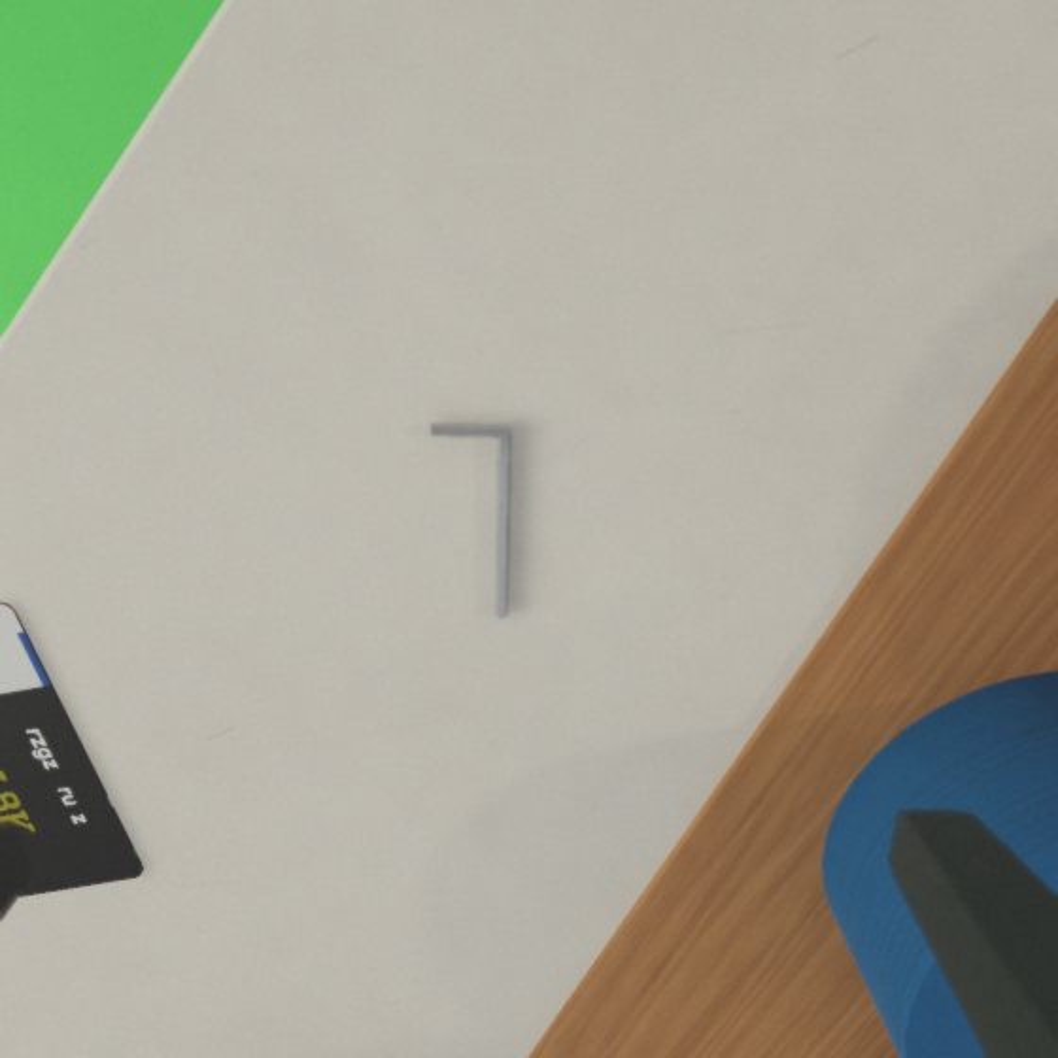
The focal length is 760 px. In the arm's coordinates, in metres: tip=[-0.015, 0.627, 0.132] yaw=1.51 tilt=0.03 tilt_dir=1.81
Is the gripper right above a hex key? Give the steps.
Hex key: pixel (503, 495)
Spot straight below the gripper: (483, 525)
Offset right in the image ≈ 0.005 m
Offset up in the image ≈ 0.007 m
Image right, in the arm's axes = (cos(yaw), sin(yaw)) = (cos(1.51), sin(1.51)) = (0.061, 0.998)
Image up, in the arm's axes = (-sin(yaw), cos(yaw)) = (-0.998, 0.061)
Move = offset right × image right + offset up × image up = 0.005 × (0.061, 0.998) + 0.007 × (-0.998, 0.061) = (-0.007, 0.005) m
New position = tip + move = (-0.015, 0.627) + (-0.007, 0.005) = (-0.022, 0.632) m
Length of the move = √((-0.007)² + 0.005²) = 0.009 m
Lined up (within 0.02 m)? 0.009 < 0.02, so yes
